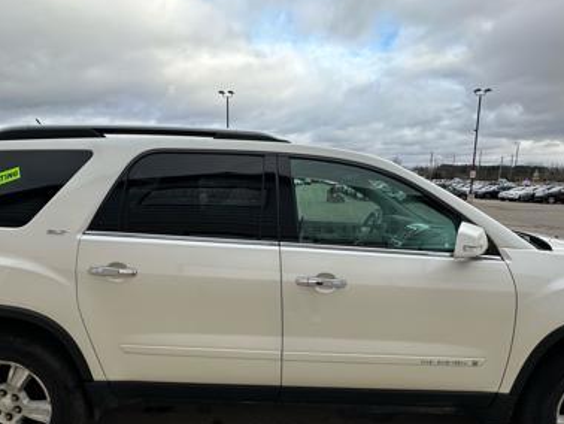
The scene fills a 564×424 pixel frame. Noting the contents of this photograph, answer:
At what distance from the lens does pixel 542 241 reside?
290cm

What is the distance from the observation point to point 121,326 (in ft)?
8.21

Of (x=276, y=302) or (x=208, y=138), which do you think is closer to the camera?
(x=276, y=302)

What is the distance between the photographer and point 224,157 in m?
2.70

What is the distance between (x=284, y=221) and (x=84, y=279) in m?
1.08

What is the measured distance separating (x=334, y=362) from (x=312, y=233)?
69cm

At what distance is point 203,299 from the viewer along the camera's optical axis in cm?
246

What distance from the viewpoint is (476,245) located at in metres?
2.37

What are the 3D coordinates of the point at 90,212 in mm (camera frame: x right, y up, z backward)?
(-1020, -11, -2570)

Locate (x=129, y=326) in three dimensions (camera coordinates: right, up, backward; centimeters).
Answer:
(-81, -61, -250)

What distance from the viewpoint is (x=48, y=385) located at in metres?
2.55

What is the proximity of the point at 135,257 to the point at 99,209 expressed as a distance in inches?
13.6

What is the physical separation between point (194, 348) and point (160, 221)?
70 cm

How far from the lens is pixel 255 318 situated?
2468 mm

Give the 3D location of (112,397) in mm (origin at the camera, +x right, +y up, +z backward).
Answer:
(-941, -1035, -2601)

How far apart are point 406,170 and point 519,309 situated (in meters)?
0.95

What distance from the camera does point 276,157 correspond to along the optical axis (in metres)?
2.70

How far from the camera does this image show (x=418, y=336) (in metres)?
2.48

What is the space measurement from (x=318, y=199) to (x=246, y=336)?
84 cm
